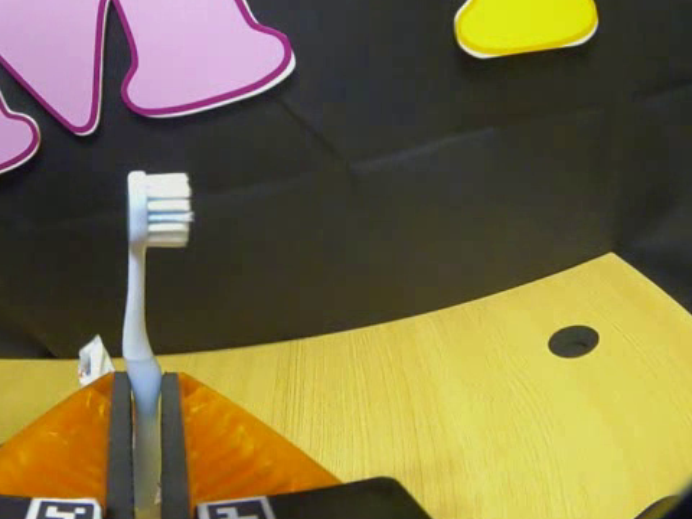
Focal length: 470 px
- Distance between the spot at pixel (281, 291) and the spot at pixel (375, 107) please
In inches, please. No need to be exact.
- Approx. 9 inches
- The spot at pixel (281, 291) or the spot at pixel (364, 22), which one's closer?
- The spot at pixel (364, 22)
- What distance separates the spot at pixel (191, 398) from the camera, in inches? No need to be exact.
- Approx. 5 inches
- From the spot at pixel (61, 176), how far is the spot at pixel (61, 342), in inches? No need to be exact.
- Approx. 12 inches
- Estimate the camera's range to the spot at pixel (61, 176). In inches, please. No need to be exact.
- Approx. 14 inches
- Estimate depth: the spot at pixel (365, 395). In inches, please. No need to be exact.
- Approx. 17 inches
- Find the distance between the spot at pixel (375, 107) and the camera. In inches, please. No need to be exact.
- Approx. 15 inches
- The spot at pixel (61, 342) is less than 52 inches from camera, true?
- Yes
